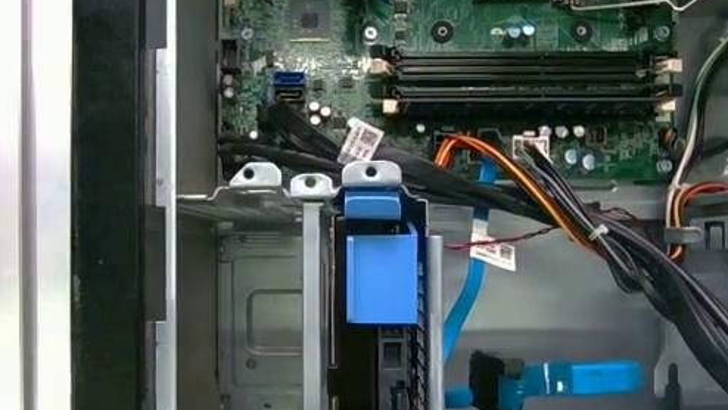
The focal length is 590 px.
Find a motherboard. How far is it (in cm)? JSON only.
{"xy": [410, 6], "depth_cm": 31.4}
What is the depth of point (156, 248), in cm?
16.1
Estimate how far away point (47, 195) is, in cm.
33.5
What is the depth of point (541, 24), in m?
0.313
